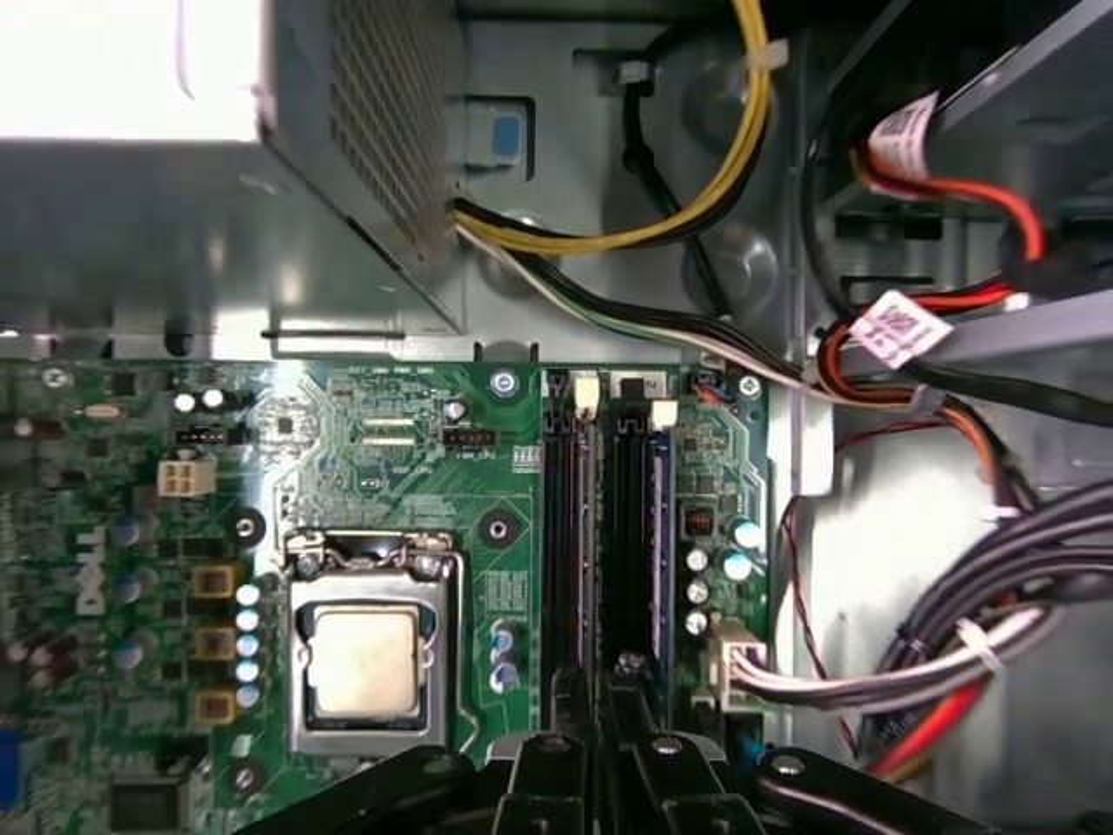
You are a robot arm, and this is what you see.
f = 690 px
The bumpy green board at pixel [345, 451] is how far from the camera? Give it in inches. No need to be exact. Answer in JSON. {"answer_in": 8}
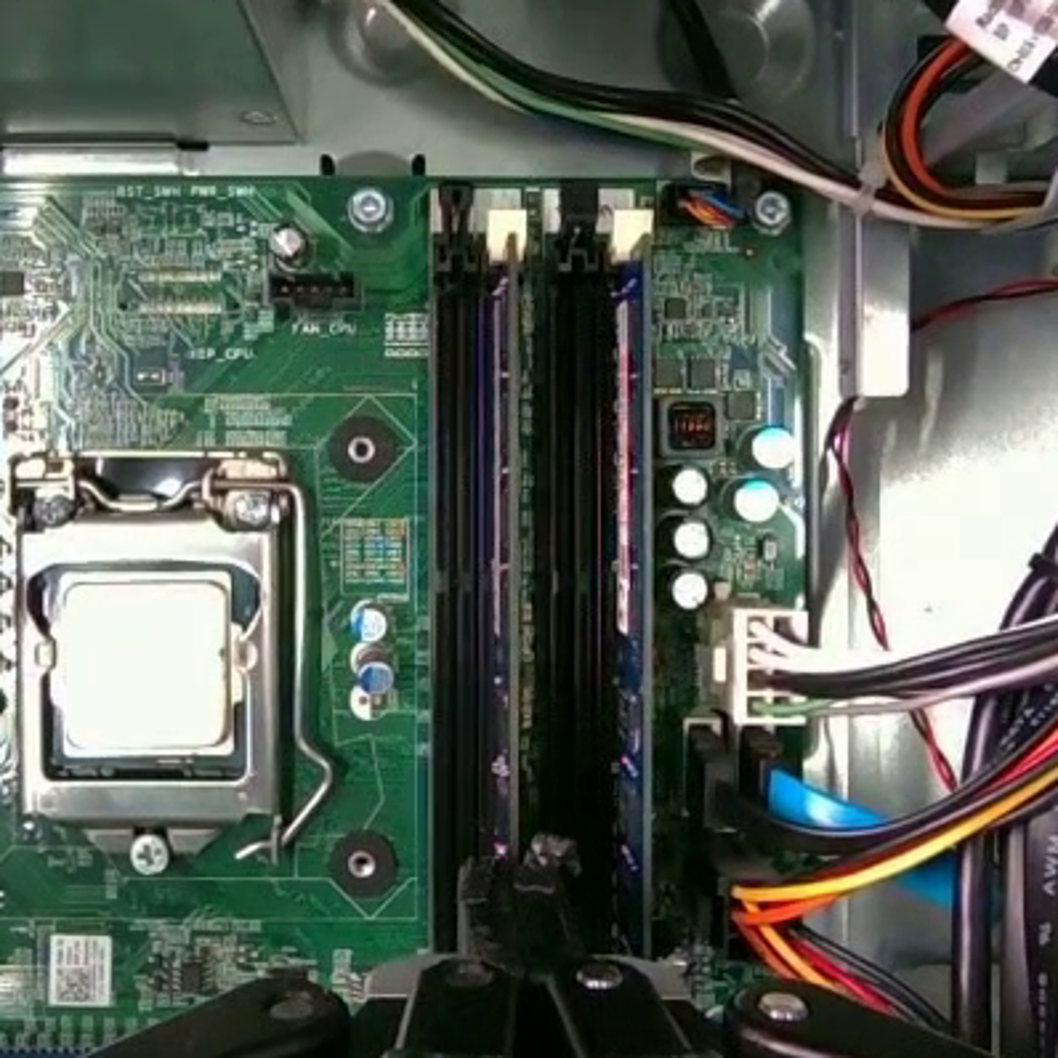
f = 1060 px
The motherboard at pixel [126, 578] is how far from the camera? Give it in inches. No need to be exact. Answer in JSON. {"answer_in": 7}
